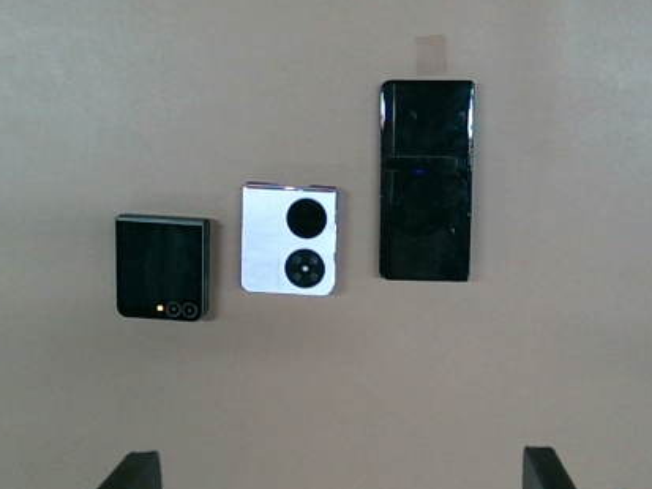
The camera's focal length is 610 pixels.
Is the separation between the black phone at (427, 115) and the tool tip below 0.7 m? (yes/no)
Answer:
yes
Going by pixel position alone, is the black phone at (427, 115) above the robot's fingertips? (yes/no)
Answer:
yes
